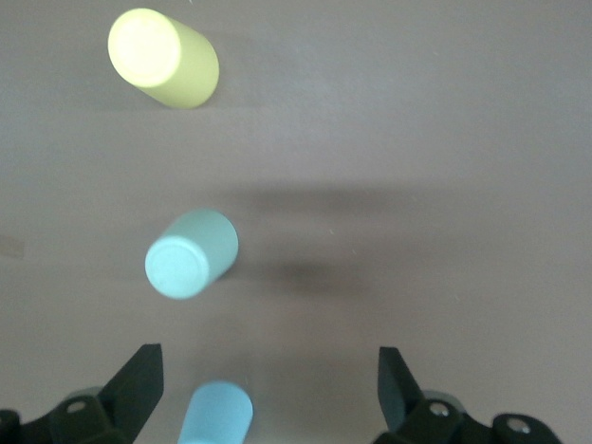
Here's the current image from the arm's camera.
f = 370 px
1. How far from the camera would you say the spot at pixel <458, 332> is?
about 40.3 cm
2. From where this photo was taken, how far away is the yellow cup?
about 27.6 cm
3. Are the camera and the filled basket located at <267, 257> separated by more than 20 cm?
no filled basket in this image
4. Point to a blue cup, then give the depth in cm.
<215, 416>, 38.9 cm
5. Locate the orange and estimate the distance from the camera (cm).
can't see any orange
